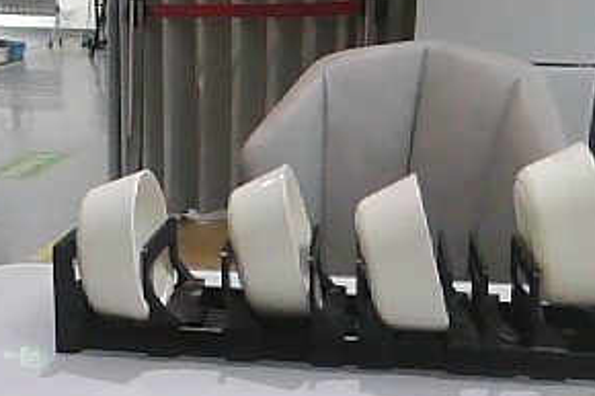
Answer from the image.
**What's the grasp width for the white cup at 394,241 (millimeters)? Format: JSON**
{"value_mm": 47}

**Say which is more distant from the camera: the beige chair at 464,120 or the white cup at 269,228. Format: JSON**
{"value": "beige chair"}

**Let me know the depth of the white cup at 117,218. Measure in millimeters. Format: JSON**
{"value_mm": 707}

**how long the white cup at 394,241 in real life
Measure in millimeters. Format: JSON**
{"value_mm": 101}

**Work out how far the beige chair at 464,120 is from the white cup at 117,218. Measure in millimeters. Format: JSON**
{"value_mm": 944}

